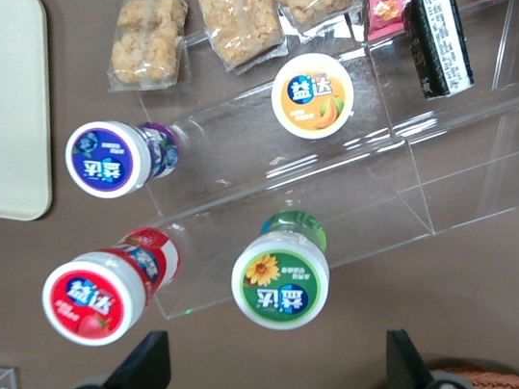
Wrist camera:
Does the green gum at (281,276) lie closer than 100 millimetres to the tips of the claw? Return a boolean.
true
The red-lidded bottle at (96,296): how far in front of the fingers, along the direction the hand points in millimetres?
~61 millimetres
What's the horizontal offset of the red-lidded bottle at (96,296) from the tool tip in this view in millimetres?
113 millimetres left
